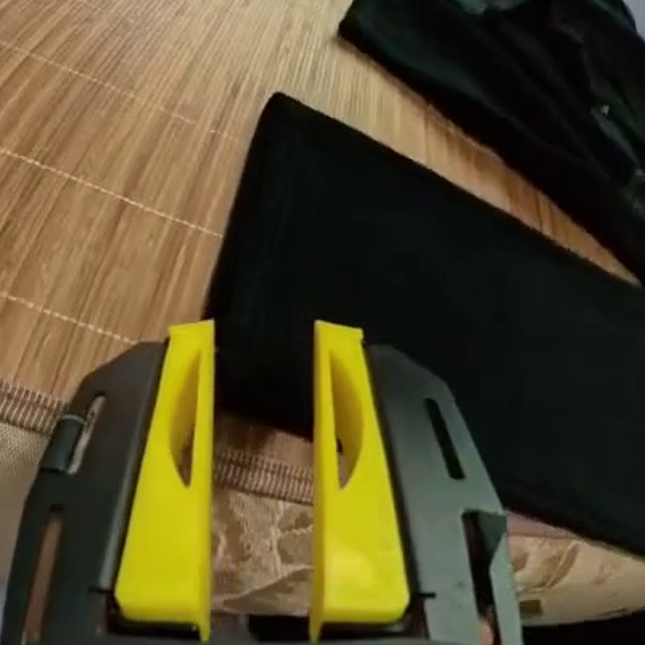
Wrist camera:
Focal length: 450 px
depth at the spot at pixel (x=620, y=205) (mm): 613
the spot at pixel (x=232, y=206) depth value (mm): 323
deeper of the spot at pixel (x=86, y=118) and the spot at pixel (x=610, y=312): spot at pixel (x=610, y=312)
the spot at pixel (x=584, y=338) depth estimate (mm): 463
range to the spot at pixel (x=197, y=82) (mm): 351
measured depth of the spot at pixel (x=531, y=336) (mm): 415
dist the spot at pixel (x=531, y=336) to the spot at pixel (x=610, y=312) (mm): 191
range the spot at pixel (x=86, y=118) to the spot at pixel (x=620, y=205) (mm): 710
